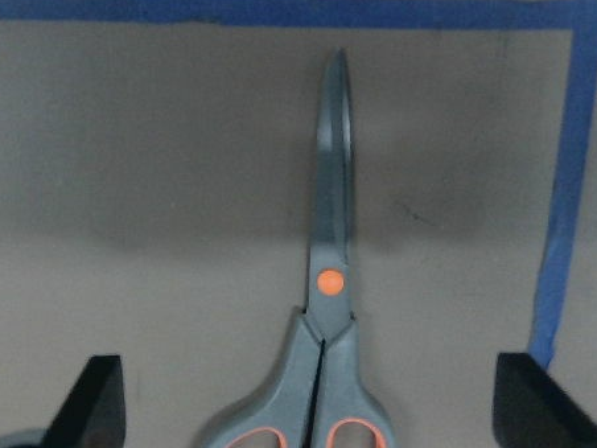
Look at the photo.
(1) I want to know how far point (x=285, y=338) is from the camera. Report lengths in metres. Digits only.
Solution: 0.244
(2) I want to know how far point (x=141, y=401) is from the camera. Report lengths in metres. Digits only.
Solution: 0.252
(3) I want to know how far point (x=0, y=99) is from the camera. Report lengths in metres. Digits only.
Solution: 0.216
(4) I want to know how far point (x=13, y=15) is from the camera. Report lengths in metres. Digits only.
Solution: 0.207
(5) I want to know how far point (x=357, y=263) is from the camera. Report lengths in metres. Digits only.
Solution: 0.234
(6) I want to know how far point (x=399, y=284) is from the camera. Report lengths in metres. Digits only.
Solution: 0.236
